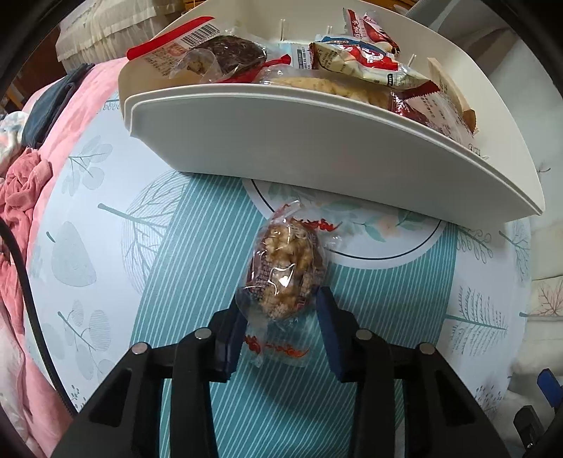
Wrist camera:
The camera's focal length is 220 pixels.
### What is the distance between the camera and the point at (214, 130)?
8.9 centimetres

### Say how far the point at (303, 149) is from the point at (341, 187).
4.5 centimetres

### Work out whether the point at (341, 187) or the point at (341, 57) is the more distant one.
the point at (341, 187)

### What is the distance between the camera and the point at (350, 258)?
14.0 centimetres

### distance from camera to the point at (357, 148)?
8.6 centimetres

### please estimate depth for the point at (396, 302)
13.4 centimetres

